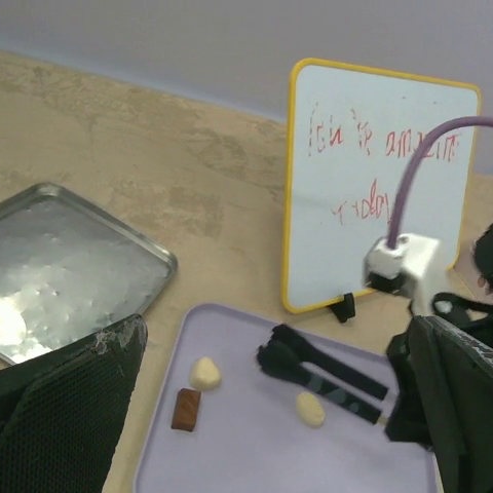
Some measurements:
the brown bar distance along gripper axis = 7cm
the tray at pixel column 42, row 271 distance along gripper axis = 20cm
sideways alignment to the tray at pixel column 42, row 271 = Left 26cm
left or right the brown bar = Left
